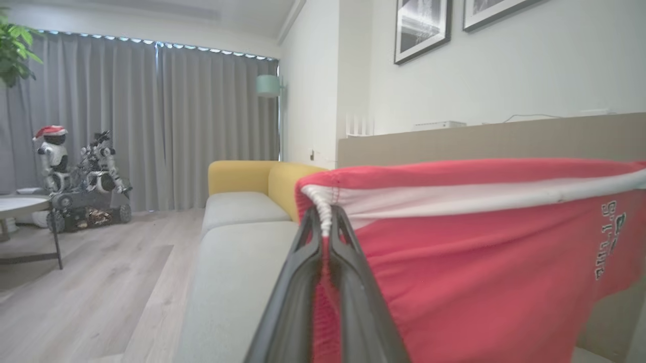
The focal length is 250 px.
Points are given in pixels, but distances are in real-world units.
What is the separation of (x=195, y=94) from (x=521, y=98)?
11.344ft

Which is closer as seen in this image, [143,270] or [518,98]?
[518,98]

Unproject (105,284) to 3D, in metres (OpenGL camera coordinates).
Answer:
(-1.277, -0.539, -1.388)

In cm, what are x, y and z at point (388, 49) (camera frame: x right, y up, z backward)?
(45.8, 100.6, -171.1)

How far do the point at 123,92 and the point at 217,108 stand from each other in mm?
1081

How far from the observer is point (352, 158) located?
166.5cm

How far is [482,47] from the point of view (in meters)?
1.096

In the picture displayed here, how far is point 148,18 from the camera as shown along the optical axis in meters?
2.859

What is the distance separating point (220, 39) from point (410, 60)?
9.318ft

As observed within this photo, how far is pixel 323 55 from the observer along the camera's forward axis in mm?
2044

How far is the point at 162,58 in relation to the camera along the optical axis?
3.001m

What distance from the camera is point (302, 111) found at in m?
2.621

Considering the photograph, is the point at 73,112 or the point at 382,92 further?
the point at 73,112

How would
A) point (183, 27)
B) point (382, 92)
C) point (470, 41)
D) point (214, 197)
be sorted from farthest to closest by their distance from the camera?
point (183, 27), point (214, 197), point (382, 92), point (470, 41)

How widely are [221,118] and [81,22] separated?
5.909ft

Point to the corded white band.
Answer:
(479, 194)

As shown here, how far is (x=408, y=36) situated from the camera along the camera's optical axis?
1487mm

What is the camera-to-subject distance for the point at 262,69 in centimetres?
350.8
